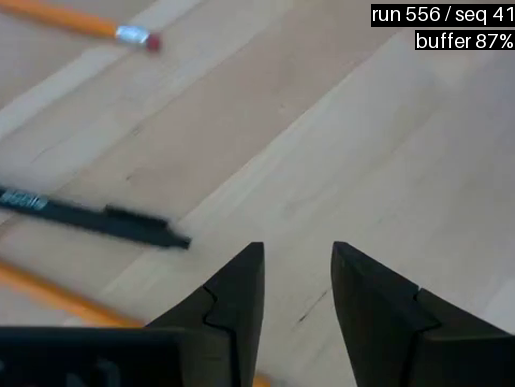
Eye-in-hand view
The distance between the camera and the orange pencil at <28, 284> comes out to 5.7 inches.
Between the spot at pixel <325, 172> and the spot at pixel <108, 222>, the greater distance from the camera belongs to the spot at pixel <325, 172>.
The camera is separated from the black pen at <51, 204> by 5.9 inches.
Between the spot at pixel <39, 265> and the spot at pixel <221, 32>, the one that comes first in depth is the spot at pixel <39, 265>.
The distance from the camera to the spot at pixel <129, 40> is 6.7 inches.
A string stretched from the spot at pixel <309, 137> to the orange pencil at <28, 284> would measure 5.8 inches.
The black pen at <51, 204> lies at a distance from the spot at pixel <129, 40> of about 3.4 inches.
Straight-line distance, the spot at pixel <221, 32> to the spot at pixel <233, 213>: 3.8 inches.
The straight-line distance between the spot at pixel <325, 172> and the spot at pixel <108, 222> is 4.3 inches.
